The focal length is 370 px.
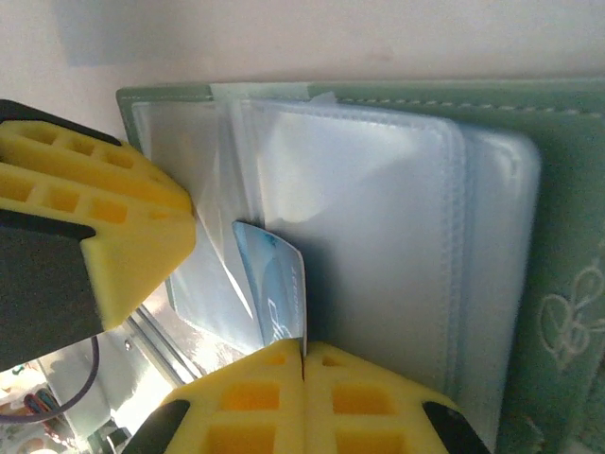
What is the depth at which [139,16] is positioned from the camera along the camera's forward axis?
0.13 meters

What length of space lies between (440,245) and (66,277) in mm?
91

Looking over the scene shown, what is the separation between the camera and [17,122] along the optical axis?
0.386 ft

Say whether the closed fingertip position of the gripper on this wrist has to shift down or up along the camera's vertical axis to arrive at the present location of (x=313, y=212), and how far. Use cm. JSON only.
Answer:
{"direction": "up", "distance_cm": 3.7}

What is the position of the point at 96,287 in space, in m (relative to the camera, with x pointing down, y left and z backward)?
(0.016, 0.055, -0.100)

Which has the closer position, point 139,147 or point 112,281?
point 112,281

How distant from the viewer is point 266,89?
0.09 meters

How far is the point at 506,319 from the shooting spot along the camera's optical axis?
0.07 meters

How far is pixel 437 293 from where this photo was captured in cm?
7.4

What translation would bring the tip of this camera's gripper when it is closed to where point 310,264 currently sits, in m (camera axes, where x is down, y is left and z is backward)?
(-0.024, -0.001, 0.000)

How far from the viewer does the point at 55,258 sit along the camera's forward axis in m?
0.09

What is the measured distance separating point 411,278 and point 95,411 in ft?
1.68

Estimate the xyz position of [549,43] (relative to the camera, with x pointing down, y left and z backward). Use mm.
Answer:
(-25, -34, -51)

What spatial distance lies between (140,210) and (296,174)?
2.16 inches

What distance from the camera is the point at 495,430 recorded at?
0.08 meters

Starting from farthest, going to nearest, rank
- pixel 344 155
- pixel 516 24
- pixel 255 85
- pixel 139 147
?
pixel 139 147
pixel 255 85
pixel 344 155
pixel 516 24

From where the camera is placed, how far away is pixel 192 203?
0.453 ft

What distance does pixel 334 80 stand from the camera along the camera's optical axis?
0.08m

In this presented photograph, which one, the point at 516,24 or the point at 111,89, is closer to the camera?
the point at 516,24

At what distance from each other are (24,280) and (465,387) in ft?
0.35

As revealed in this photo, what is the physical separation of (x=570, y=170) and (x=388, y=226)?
3.1 centimetres

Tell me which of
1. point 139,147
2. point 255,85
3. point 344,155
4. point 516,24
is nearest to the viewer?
point 516,24

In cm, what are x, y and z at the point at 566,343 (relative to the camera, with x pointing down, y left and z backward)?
(2.0, -4.6, -6.3)

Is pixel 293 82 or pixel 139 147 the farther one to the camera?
pixel 139 147

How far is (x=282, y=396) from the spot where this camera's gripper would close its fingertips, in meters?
0.03

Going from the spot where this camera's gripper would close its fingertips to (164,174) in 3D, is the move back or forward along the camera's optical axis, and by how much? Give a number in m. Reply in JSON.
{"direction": "forward", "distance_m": 0.046}

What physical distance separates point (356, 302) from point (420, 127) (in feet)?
0.14
